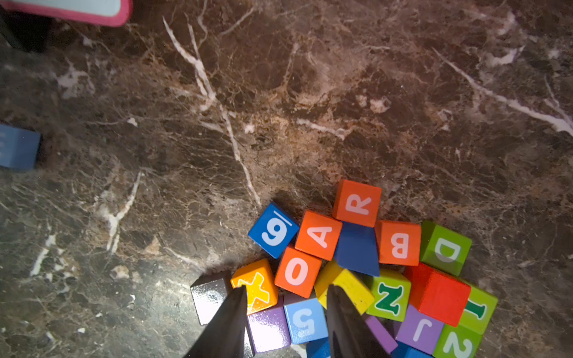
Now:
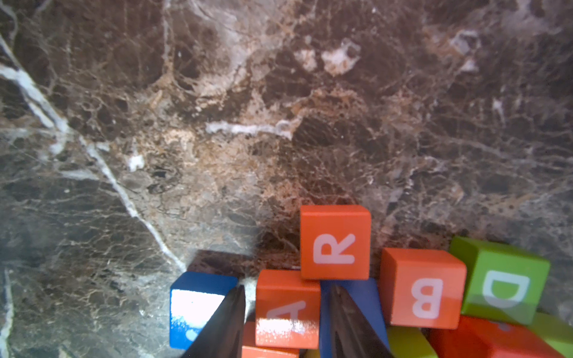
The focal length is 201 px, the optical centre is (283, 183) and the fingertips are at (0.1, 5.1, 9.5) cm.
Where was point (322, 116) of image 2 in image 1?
[363, 132]
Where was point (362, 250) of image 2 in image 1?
[373, 208]
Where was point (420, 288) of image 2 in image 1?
[396, 238]
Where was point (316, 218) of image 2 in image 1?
[351, 184]
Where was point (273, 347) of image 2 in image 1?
[305, 252]
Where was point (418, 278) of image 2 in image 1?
[395, 232]
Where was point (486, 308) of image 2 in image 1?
[435, 260]
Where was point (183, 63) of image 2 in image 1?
[293, 83]
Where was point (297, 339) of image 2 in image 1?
[324, 253]
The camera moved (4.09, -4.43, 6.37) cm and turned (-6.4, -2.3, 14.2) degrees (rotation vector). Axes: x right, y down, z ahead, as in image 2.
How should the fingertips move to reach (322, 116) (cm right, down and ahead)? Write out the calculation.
Match in image 1: (363, 132)
Lens distortion: small
Without the rotation = (363, 132) rotated by (6.4, 2.3, -14.2) degrees = (357, 86)
Parallax in x = 357 − 322 = 35 px
Pixels from centre = 357 − 283 = 74 px
Depth = (focal length × move right − pixels from centre × move ahead) / parallax = (201 × 4.09 − 74 × 6.37) / 35 = (822.09 − 471.38) / 35 = 350.71 / 35 = 10.0 cm
Right of the camera ≈ 2.0 cm
Down from the camera ≈ -3.1 cm
Offset = (right, down, depth) − fingertips = (2.0, -3.1, 10.0) − (0.1, 5.1, 9.5) = (1.9, -8.2, 0.5) cm
Is that point where the fingertips would close? no
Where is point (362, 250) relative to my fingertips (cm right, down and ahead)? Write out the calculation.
Match in image 1: (373, 208)
Lens distortion: small
Without the rotation = (373, 208) rotated by (6.4, 2.3, -14.2) degrees = (383, 162)
Parallax in y = 162 − 250 = -88 px
Pixels from centre = 162 − 183 = -21 px
Depth = (focal length × move down − pixels from centre × move ahead) / parallax = (201 × (-4.43) − (-21) × 6.37) / (-88) = (-890.43 − (-133.77)) / (-88) = -756.66 / (-88) = 8.6 cm
Right of the camera ≈ 3.4 cm
Down from the camera ≈ 2.6 cm
Offset = (right, down, depth) − fingertips = (3.4, 2.6, 8.6) − (0.1, 5.1, 9.5) = (3.3, -2.5, -0.9) cm
Is that point where the fingertips would close? no
